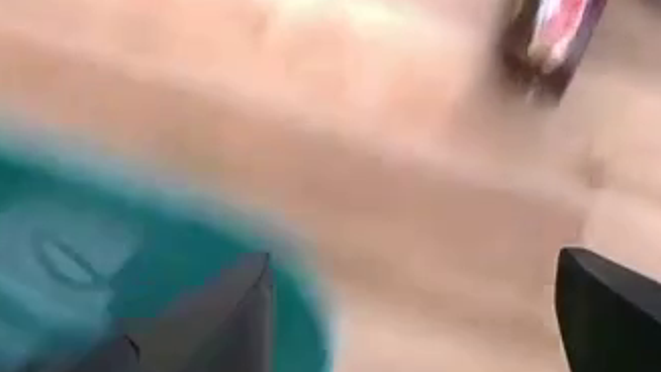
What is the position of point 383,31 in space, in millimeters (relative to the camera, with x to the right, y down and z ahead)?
(22, -63, 263)

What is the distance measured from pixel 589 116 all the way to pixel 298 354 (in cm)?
16.6

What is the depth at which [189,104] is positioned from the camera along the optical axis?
0.834ft

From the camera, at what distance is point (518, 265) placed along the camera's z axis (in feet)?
0.88

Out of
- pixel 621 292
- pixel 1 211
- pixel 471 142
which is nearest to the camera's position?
pixel 621 292

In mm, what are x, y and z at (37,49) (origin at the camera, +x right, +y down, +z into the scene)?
(-109, -51, 248)

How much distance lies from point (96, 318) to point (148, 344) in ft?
0.61

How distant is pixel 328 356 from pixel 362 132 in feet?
0.36

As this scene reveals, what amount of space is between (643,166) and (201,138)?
0.609 ft

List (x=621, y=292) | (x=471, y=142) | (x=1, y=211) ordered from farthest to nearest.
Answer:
(x=471, y=142)
(x=1, y=211)
(x=621, y=292)

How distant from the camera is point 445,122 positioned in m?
0.27

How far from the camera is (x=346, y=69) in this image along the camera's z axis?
26.1 centimetres

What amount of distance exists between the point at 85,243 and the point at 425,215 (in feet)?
0.42

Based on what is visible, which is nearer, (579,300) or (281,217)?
(579,300)

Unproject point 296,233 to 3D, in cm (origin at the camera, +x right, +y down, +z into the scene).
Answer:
(-1.3, 1.8, 25.8)

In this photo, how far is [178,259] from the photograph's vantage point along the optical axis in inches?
9.68

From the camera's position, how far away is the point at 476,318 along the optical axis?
26.5 cm

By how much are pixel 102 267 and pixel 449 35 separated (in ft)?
0.53

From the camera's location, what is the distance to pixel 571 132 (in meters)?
0.27

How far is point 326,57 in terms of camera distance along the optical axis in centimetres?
26.1

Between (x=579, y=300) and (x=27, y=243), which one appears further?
(x=27, y=243)

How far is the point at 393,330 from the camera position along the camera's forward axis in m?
0.26

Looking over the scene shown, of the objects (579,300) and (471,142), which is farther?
(471,142)
